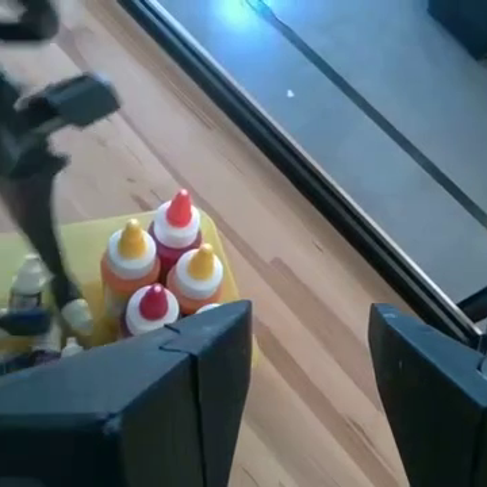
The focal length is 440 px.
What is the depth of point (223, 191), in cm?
41.5
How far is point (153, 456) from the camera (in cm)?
4.5
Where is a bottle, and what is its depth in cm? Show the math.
Pixel: (153, 306)
Opposite edges: (125, 316), (176, 299)
Size in the image = √((176 - 125)² + (316 - 299)²) = 54 px
True size ≈ 2.8 cm
Depth = focal length · true size / size in the image = 440 · 2.8 / 54 = 22.8 cm
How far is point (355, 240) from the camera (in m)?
0.427
